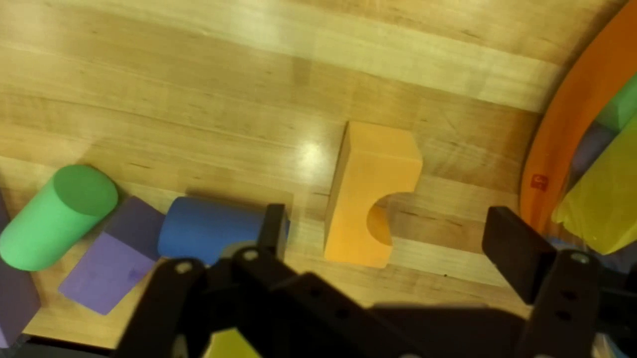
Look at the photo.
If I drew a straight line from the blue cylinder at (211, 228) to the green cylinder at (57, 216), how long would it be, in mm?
87 mm
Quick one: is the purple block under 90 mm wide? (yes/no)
yes
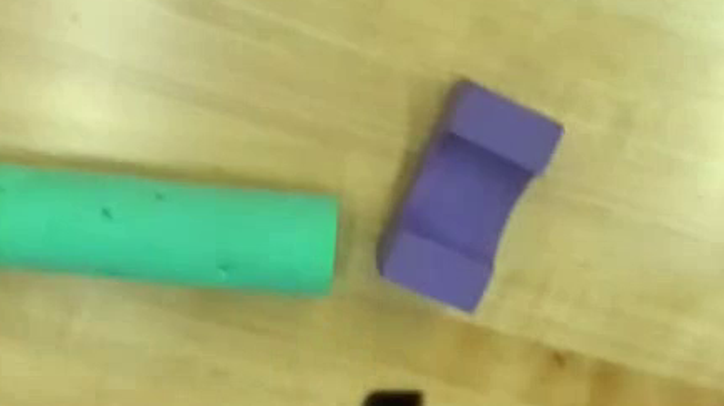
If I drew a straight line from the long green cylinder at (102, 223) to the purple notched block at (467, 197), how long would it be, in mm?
125 mm
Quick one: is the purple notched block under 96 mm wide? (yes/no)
yes
